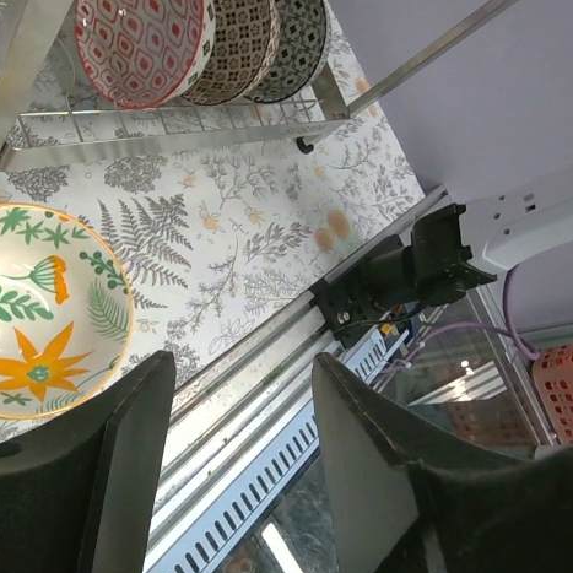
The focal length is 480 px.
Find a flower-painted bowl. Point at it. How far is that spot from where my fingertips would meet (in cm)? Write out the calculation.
Where the fingertips would meet: pixel (240, 360), depth ≈ 14.9 cm
Flower-painted bowl: pixel (17, 313), depth ≈ 30.3 cm
Forward = object depth - fingertip depth = 30.3 - 14.9 = 15.4 cm
Right of the fingertips ≈ -14.6 cm
Down from the fingertips ≈ -1.0 cm
Straight-line distance = √(forward² + right² + down²) = √(15.4² + (-14.6)² + (-1.0)²) = 21.2 cm
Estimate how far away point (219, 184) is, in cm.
47.0
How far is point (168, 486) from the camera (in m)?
0.361
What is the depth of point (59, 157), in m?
0.308
